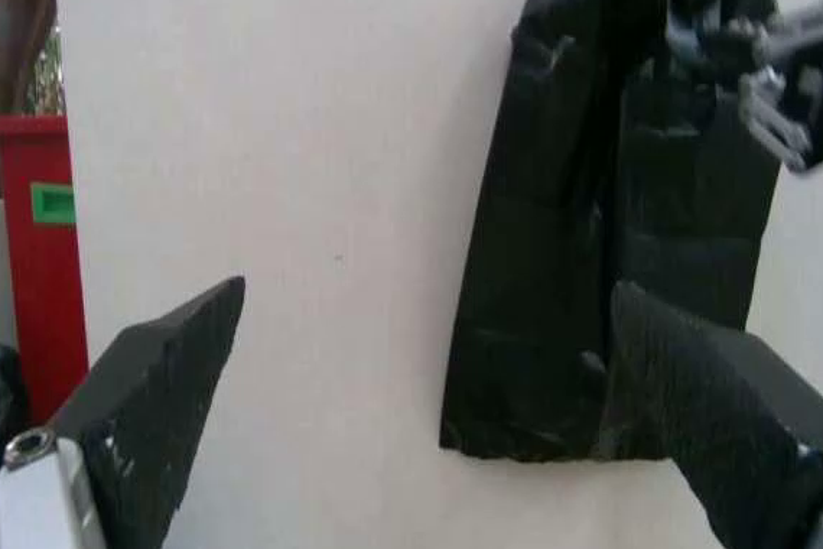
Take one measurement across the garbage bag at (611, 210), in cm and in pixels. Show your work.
Actual span ≈ 28.1 cm
Endpoints: (482, 183), (759, 241)
Apparent span = √((759 − 482)² + (241 − 183)²) = 283 px
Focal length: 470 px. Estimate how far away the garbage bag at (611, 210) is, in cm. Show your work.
Distance from the camera = focal length × actual span / apparent span = 470 × 28.1 / 283 = 46.7 cm
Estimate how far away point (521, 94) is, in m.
0.439
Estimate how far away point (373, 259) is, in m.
0.517
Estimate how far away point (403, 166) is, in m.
0.499
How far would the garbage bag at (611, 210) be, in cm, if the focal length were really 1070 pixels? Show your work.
Distance from the camera = focal length × actual span / apparent span = 1070 × 28.1 / 283 = 106.2 cm
